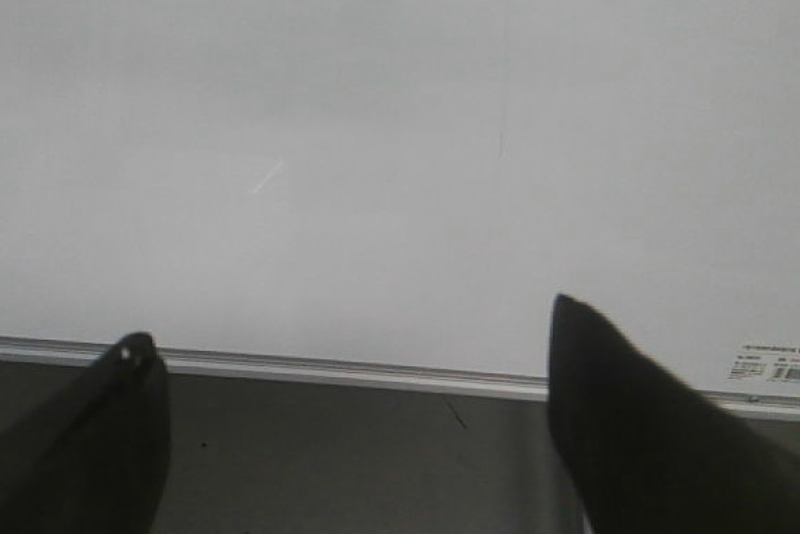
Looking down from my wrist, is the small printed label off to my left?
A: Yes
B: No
B
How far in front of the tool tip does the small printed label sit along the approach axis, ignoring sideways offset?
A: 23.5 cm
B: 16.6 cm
A
